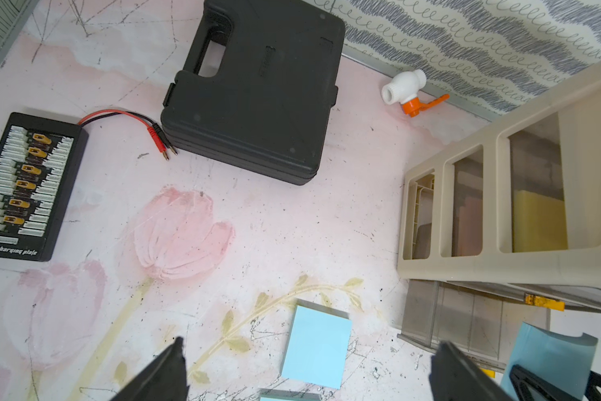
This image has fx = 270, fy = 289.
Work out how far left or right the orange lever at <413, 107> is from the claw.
Roughly 0.171 m right for the orange lever at <413, 107>.

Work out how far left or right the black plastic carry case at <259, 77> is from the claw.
Roughly 0.061 m left for the black plastic carry case at <259, 77>.

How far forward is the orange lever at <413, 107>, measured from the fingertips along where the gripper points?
That'd be 0.407 m.

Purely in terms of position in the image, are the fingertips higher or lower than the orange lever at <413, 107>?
In the image, the fingertips appear lower than the orange lever at <413, 107>.

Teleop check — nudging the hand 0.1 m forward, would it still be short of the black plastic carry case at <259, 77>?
Yes

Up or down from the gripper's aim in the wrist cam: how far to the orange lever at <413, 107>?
0.018 m up in the wrist view.

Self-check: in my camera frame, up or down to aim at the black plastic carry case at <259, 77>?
That's a move up.

